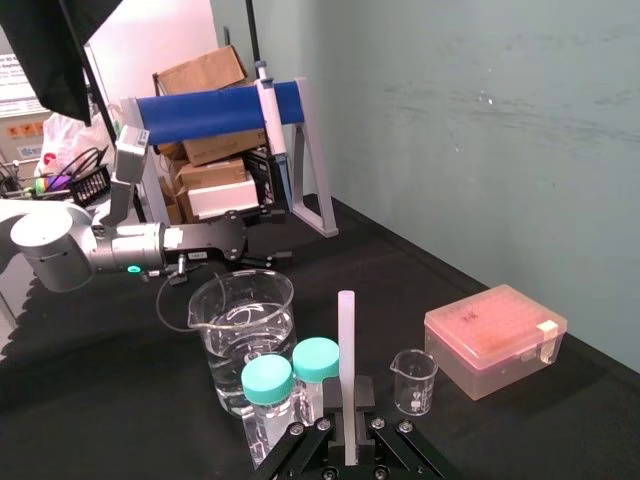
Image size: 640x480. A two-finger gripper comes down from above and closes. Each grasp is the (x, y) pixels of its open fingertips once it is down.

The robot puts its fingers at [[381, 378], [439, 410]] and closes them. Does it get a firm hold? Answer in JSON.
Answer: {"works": true}

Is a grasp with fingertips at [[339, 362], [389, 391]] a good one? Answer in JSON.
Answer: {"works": false, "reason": "finger_hits_object"}

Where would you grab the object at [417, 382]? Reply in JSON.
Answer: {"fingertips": [[380, 382], [447, 389]]}

